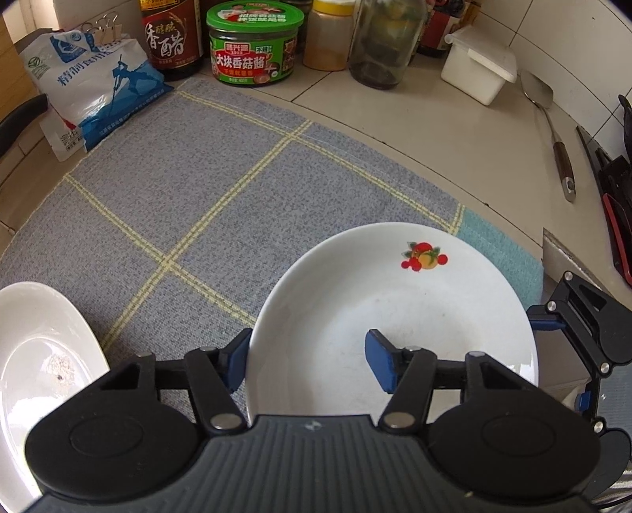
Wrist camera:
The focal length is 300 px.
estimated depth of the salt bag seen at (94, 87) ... 18.5 cm
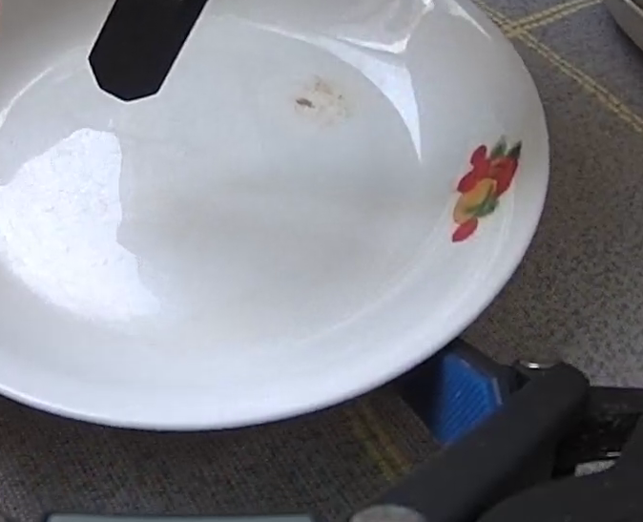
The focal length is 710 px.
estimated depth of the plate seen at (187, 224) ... 17.1 cm
